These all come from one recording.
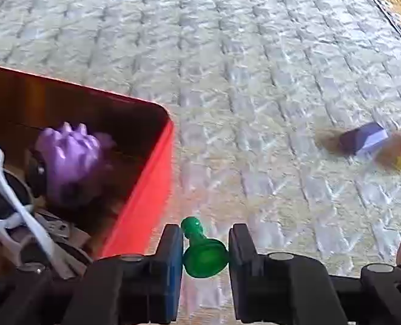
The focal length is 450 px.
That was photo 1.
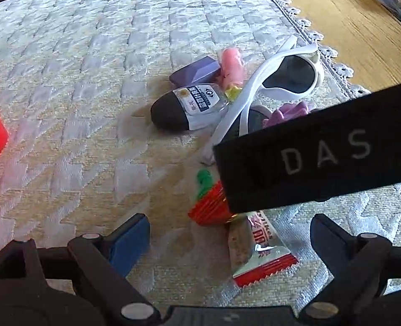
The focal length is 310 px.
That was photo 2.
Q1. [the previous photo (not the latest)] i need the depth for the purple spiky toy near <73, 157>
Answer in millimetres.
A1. approx. 259 millimeters

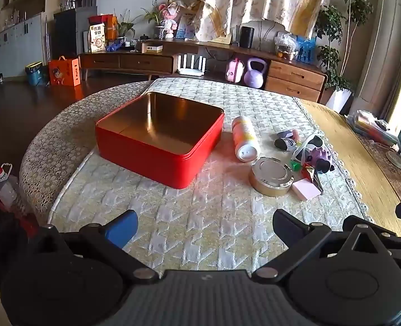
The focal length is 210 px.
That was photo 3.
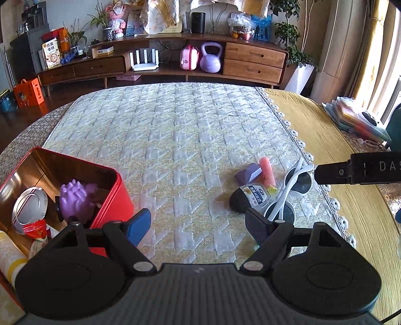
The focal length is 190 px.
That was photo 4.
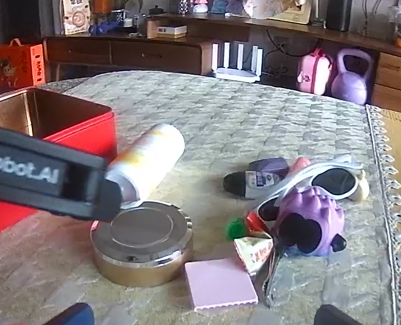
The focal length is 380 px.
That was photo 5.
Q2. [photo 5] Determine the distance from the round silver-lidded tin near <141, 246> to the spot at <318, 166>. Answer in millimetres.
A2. approx. 176 millimeters

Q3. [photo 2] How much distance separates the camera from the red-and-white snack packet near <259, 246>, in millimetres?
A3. approx. 142 millimeters

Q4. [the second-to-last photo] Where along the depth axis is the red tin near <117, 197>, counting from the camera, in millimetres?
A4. approx. 174 millimeters

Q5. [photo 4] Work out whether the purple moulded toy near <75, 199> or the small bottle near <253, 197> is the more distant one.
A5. the small bottle

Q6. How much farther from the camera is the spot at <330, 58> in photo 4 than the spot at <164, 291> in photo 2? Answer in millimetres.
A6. 973 millimeters

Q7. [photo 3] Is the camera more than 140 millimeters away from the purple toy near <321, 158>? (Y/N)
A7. Y

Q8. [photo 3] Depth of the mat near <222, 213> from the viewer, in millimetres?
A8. approx. 287 millimeters

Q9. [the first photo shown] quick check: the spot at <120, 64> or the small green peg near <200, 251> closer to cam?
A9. the small green peg near <200, 251>

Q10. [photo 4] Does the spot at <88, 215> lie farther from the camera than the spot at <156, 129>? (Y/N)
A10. N

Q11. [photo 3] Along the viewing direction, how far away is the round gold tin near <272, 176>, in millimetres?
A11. approx. 323 millimeters

